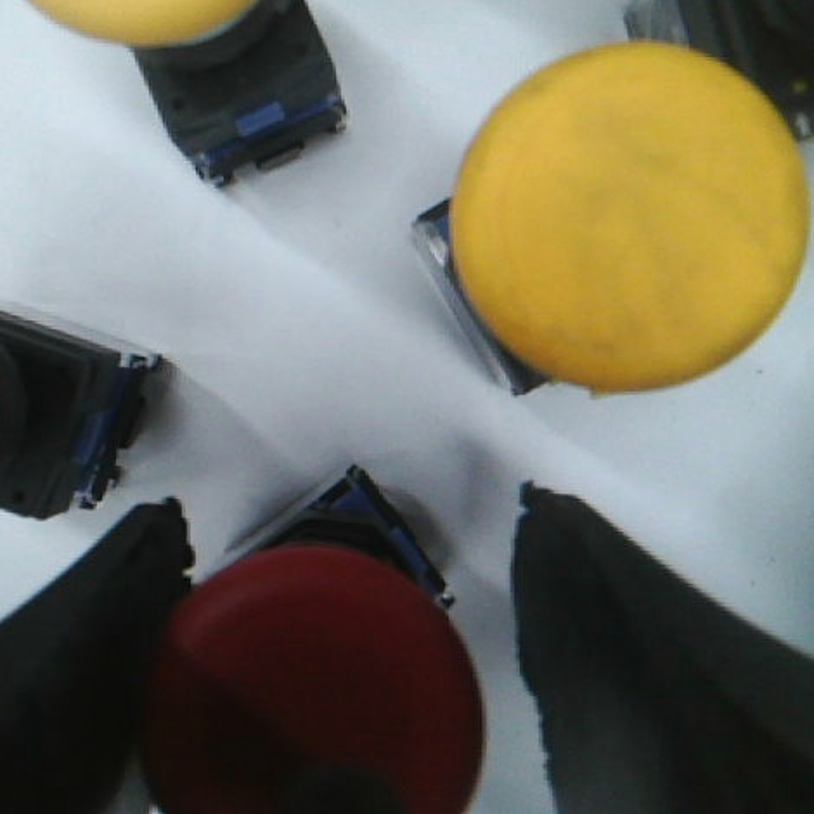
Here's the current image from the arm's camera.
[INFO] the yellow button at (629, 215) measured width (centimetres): 3.8
